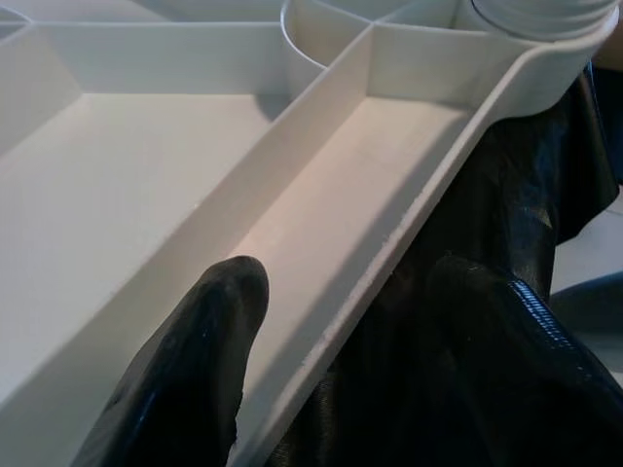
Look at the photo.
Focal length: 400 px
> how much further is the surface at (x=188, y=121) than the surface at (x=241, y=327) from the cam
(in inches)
4.9 inches
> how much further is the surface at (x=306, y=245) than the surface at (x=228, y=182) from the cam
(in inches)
0.8 inches
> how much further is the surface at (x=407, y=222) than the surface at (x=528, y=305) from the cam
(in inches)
1.2 inches
